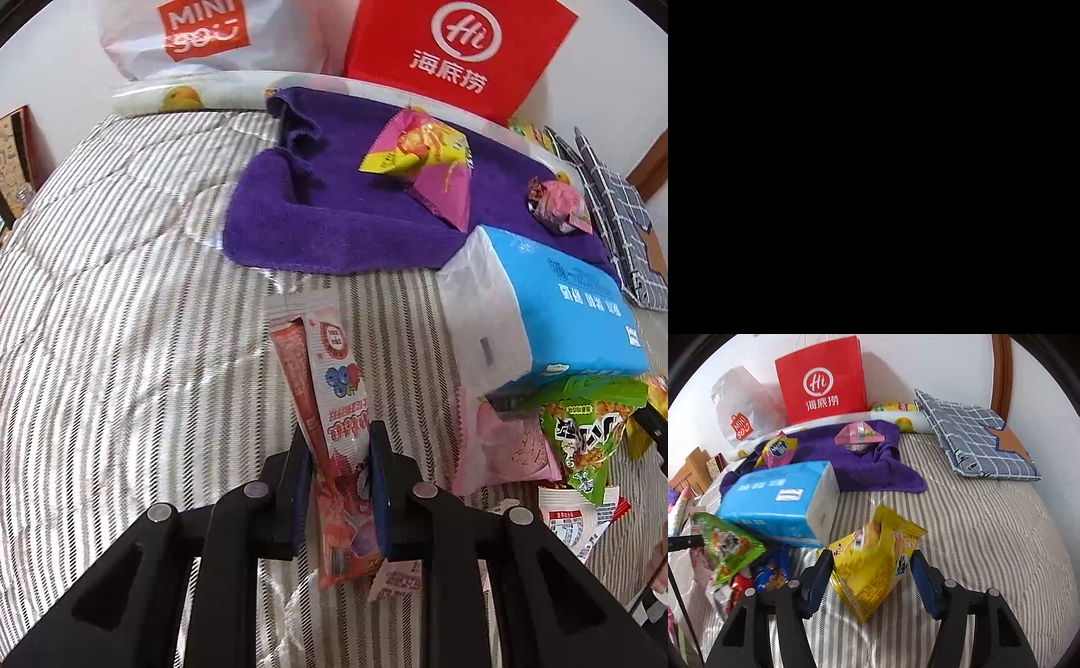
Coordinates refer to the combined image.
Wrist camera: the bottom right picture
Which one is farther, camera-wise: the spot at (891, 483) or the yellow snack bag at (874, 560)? the spot at (891, 483)
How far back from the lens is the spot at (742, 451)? 352 mm
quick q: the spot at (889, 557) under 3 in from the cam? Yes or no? no
